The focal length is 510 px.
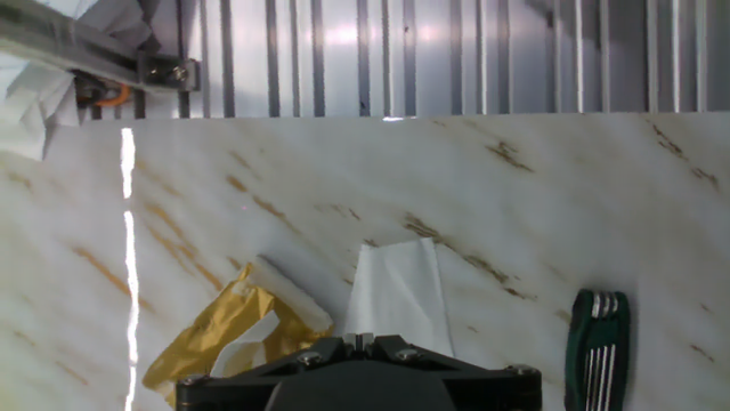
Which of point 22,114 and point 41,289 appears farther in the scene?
point 41,289

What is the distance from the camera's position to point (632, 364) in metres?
0.439

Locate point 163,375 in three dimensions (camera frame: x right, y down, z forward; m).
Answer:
(-0.167, 0.142, 0.422)

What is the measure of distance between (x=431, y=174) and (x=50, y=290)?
0.359 metres

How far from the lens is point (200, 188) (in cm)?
45.8

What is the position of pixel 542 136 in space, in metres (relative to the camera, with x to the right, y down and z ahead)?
(0.148, -0.055, 0.438)

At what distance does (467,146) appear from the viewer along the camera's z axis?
1.451ft

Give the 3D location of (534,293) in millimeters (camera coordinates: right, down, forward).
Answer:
(142, 80, 443)

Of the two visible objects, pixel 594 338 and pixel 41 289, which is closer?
pixel 594 338

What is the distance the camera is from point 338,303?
45.3 centimetres

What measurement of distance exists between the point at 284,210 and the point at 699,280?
1.172ft

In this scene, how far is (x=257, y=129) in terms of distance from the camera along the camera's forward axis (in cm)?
45.3

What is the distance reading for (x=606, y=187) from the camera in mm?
436

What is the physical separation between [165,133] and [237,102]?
0.070 metres

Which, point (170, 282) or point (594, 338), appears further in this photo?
point (170, 282)

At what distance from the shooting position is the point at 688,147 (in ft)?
1.415

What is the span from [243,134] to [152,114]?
0.276 ft

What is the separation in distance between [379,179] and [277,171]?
0.090m

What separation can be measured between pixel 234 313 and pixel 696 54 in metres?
0.440

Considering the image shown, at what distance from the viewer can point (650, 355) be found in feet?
1.437

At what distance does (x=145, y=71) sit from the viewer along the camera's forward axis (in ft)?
1.400
